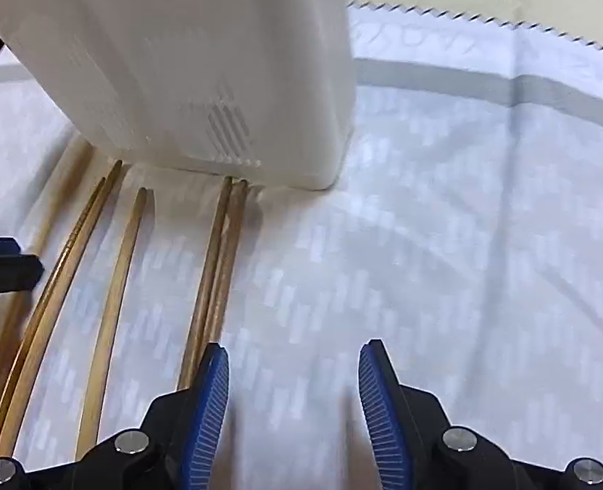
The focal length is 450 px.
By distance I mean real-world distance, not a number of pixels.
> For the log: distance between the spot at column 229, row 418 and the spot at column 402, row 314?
About 78 mm apart.
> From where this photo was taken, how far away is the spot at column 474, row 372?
Estimated at 153 mm.
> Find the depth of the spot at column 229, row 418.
The spot at column 229, row 418 sits about 161 mm away.
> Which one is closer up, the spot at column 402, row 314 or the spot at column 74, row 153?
The spot at column 402, row 314, I think.
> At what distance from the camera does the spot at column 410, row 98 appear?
The depth is 212 mm.
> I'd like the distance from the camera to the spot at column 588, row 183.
Roughly 176 mm from the viewpoint.
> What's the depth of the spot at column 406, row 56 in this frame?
Somewhere near 226 mm.
